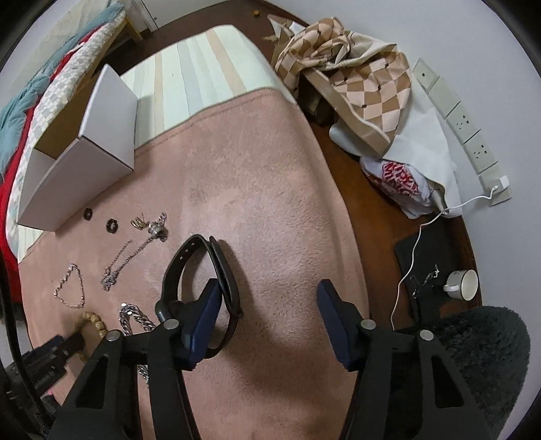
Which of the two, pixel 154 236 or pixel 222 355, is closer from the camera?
pixel 222 355

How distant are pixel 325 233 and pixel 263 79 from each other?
0.154 meters

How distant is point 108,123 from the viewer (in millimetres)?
125

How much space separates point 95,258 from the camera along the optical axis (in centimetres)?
15.2

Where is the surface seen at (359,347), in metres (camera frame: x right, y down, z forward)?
(0.035, 0.046, 0.067)

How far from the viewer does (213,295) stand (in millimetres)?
99

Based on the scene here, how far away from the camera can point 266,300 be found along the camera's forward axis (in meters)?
0.129

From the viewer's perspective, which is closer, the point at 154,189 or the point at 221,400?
the point at 221,400

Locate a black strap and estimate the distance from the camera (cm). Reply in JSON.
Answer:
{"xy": [202, 270], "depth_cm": 13.7}

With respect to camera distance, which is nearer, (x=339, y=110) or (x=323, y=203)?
(x=323, y=203)

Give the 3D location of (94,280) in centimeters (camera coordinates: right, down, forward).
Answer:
(-17.3, 5.0, 14.8)

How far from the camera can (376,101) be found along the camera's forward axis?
0.411 meters

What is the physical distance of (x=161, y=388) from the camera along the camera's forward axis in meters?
0.043

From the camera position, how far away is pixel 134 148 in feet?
0.549

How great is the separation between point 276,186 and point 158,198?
0.316 feet

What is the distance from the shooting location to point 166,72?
7.32 inches

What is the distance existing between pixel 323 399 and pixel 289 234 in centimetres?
12.5

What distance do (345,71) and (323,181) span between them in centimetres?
52.6
